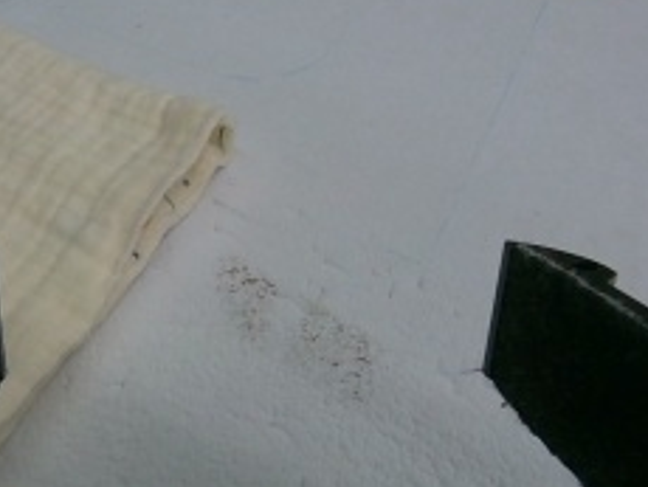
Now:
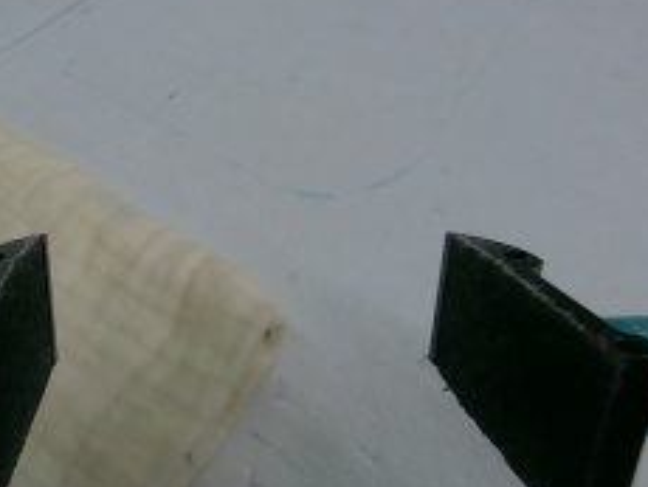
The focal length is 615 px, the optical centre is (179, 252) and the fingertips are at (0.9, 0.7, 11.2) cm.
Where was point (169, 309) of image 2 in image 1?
[153, 123]
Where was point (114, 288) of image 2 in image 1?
[113, 116]
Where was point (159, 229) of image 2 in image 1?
[142, 81]
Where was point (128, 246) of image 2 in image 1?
[121, 91]
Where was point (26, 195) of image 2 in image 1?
[45, 68]
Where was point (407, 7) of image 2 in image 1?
out of view
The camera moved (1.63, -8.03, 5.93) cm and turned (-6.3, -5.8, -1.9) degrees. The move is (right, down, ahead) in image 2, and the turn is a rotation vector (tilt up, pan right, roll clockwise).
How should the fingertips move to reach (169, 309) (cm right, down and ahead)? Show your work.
Same point in image 1: (153, 123)
Lens distortion: small
Without the rotation = (153, 123) rotated by (6.3, 5.8, 1.9) degrees = (221, 50)
Parallax in y = 50 - 309 = -259 px
Pixels from centre = 50 - 252 = -202 px
Depth = (focal length × move down - pixels from centre × move ahead) / parallax = (615 × (-8.03) - (-202) × 5.93) / (-259) = (-4938.45 - (-1197.86)) / (-259) = -3740.59 / (-259) = 14.4 cm
Right of the camera = (x - centre x) × depth / focal length = (169 - 179) × 14.4 / 615 = -0.2 cm
Down from the camera = (y - centre y) × depth / focal length = (309 - 252) × 14.4 / 615 = 1.3 cm
Offset = (right, down, depth) - fingertips = (-0.2, 1.3, 14.4) - (0.9, 0.7, 11.2) = (-1.1, 0.6, 3.2) cm
Between the fingers? no
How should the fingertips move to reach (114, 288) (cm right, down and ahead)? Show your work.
Same point in image 1: (113, 116)
Lens distortion: small
Without the rotation = (113, 116) rotated by (6.3, 5.8, 1.9) degrees = (180, 43)
Parallax in y = 43 - 288 = -245 px
Pixels from centre = 43 - 252 = -209 px
Depth = (focal length × move down - pixels from centre × move ahead) / parallax = (615 × (-8.03) - (-209) × 5.93) / (-245) = (-4938.45 - (-1239.37)) / (-245) = -3699.08 / (-245) = 15.1 cm
Right of the camera = (x - centre x) × depth / focal length = (114 - 179) × 15.1 / 615 = -1.6 cm
Down from the camera = (y - centre y) × depth / focal length = (288 - 252) × 15.1 / 615 = 0.9 cm
Offset = (right, down, depth) - fingertips = (-1.6, 0.9, 15.1) - (0.9, 0.7, 11.2) = (-2.5, 0.2, 3.9) cm
Between the fingers? no
